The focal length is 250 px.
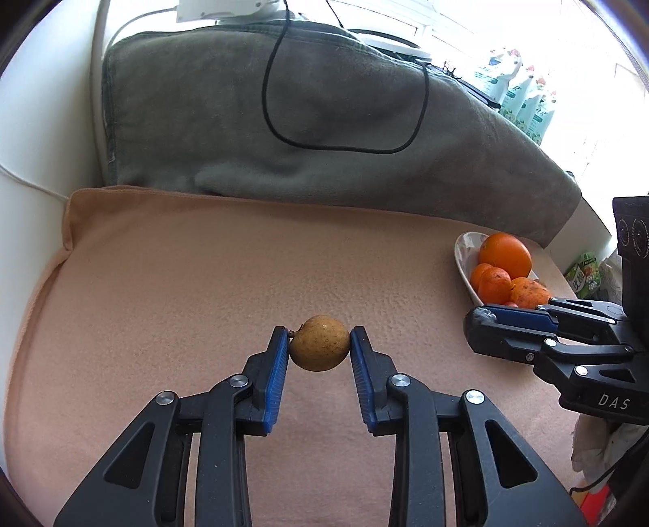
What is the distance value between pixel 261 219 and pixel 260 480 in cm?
22.6

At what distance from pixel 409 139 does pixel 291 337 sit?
206mm

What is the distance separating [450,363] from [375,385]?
14.3 cm

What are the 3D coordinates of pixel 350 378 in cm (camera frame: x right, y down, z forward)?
(2.1, 7.4, 16.0)

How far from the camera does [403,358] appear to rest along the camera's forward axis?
17.7cm

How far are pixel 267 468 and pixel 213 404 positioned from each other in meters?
0.081

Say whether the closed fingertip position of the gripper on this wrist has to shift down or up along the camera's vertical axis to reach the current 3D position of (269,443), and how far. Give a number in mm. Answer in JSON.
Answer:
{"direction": "down", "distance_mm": 67}

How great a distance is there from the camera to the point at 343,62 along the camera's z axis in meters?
0.160

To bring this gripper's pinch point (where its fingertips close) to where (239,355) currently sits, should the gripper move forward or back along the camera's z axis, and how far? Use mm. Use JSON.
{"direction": "forward", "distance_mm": 22}

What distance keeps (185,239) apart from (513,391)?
344mm

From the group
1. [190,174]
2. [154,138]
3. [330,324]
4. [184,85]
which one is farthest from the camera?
[190,174]

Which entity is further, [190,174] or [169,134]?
[190,174]

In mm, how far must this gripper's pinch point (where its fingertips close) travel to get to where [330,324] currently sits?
19

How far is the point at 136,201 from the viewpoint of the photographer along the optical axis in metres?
0.201

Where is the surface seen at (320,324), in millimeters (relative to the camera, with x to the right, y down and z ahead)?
(0, 26, 114)

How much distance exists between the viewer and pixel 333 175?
0.790 ft

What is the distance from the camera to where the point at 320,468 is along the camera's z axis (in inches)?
4.41

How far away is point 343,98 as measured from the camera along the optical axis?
0.187 meters

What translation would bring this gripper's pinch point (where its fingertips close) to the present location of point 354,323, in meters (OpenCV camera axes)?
(0.027, 0.007, 0.060)

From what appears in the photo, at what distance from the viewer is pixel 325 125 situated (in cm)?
20.7

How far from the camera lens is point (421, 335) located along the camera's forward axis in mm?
195

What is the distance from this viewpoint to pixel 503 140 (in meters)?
0.224

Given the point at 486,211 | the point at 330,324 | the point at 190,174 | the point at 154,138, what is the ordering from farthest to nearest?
the point at 486,211
the point at 190,174
the point at 154,138
the point at 330,324

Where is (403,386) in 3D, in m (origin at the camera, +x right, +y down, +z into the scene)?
(0.028, 0.040, 0.075)

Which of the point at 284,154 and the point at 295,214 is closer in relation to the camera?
the point at 284,154

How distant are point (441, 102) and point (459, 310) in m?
0.221

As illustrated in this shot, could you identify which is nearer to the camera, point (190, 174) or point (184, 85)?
point (184, 85)
